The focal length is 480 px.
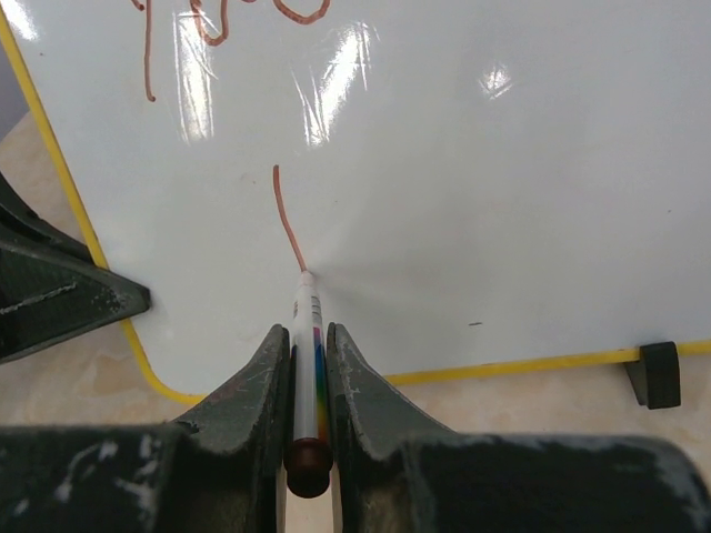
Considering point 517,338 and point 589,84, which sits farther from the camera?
point 517,338

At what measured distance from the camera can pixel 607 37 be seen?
17.4 cm

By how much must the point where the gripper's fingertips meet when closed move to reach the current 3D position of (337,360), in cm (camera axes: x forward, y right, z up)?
(-3.7, 0.9, 0.0)

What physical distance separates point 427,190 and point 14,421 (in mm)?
313

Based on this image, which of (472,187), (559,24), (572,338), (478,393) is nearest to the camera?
(559,24)

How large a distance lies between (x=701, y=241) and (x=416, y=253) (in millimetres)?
113

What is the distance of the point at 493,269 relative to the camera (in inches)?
8.34

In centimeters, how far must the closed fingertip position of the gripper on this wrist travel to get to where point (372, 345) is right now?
8.8

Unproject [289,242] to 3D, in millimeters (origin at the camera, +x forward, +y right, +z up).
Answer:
(216, -30, 11)

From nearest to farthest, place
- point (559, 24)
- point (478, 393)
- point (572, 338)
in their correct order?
point (559, 24), point (572, 338), point (478, 393)

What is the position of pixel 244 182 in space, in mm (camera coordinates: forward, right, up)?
(207, -49, 37)

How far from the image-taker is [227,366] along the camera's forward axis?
0.803 feet

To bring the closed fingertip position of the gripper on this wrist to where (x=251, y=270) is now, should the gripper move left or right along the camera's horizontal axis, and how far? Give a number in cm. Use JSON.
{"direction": "left", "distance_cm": 3.6}

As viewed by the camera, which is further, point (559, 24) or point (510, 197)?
point (510, 197)

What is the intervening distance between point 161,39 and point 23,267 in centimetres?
12.6

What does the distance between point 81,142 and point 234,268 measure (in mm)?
88

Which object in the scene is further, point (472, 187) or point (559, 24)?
point (472, 187)

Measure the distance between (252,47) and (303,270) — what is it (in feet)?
0.314

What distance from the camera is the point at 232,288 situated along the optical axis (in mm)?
228

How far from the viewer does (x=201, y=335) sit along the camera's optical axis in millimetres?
239

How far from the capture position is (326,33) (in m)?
0.181

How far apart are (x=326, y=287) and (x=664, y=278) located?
0.470ft

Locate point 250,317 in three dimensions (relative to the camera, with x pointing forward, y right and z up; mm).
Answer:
(233, -52, -25)

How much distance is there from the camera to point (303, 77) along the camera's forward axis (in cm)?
18.8

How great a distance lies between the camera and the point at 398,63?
0.601ft

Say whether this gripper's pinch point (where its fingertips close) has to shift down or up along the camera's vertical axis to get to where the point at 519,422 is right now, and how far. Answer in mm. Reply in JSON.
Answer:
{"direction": "down", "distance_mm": 56}

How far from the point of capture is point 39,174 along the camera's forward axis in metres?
0.446
